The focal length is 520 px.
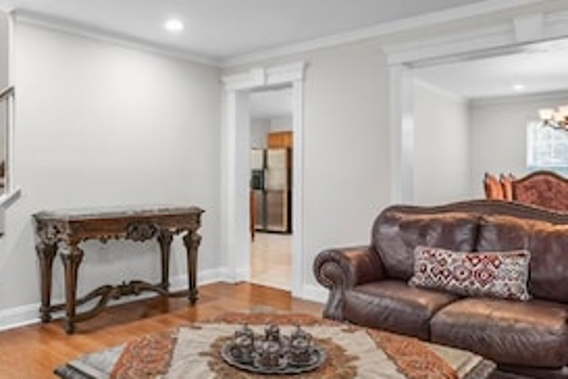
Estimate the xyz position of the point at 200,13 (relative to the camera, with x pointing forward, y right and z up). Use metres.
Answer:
(3.95, -0.67, 1.34)

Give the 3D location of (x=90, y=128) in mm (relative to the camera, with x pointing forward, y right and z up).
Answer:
(4229, -1667, 518)

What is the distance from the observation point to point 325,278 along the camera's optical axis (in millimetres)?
3245

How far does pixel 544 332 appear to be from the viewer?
247 cm

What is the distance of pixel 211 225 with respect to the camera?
5.47m

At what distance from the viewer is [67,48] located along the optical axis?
4034mm

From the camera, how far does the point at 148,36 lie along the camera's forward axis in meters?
4.47

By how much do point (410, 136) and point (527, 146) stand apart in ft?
14.6

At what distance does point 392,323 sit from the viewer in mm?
2856

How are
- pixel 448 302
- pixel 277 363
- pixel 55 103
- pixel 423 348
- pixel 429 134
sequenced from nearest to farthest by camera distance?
pixel 277 363
pixel 423 348
pixel 448 302
pixel 55 103
pixel 429 134

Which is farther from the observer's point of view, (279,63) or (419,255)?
(279,63)

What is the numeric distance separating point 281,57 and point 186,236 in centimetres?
196

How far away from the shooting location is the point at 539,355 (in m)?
2.46

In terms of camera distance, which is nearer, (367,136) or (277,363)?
(277,363)

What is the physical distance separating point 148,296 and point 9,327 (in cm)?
132

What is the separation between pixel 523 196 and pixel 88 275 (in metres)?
3.87

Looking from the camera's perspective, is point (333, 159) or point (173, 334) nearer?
point (173, 334)

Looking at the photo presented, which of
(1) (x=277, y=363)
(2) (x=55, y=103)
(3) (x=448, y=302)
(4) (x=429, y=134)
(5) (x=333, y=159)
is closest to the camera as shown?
(1) (x=277, y=363)

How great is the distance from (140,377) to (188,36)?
11.9ft

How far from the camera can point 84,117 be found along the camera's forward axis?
417 cm

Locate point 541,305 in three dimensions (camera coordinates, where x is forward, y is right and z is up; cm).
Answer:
(283, 127, -59)

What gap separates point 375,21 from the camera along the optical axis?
4.36 metres

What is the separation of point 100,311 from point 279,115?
7117 mm
